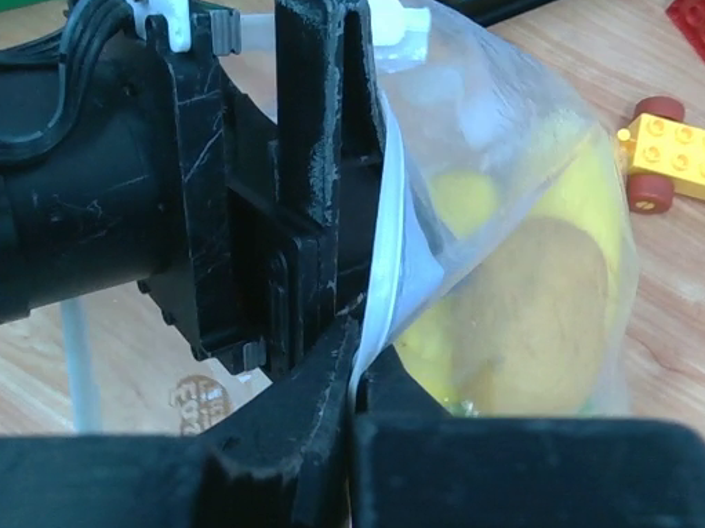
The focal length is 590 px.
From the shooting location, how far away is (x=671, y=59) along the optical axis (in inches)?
13.84

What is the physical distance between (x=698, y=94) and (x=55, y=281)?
0.37m

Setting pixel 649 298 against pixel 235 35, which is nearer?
pixel 235 35

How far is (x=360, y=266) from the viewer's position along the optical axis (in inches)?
5.78

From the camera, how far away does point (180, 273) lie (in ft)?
0.47

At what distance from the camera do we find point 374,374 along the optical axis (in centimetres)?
10.5

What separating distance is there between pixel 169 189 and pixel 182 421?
20.0 cm

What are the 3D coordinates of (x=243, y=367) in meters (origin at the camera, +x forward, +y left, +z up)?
(0.155, 0.028, -0.027)

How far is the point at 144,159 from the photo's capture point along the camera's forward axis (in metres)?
0.13

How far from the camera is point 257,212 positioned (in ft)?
0.46

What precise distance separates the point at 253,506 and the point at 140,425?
11.13 inches

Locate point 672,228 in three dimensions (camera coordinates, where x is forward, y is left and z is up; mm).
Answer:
(330, -184, 21)

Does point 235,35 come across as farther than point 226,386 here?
No

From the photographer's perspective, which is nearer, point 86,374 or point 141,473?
point 141,473

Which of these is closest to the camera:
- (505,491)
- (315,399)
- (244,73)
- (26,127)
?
(505,491)

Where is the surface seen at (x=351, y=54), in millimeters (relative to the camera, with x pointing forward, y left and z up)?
(120, 0, 43)

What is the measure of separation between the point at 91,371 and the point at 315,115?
24.1cm

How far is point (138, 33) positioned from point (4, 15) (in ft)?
0.93

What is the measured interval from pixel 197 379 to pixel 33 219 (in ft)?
0.65

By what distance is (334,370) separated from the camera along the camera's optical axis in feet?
0.35

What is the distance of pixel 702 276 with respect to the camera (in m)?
0.32

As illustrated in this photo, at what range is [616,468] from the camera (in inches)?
1.24

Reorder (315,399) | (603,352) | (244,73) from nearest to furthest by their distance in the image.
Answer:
(315,399), (603,352), (244,73)
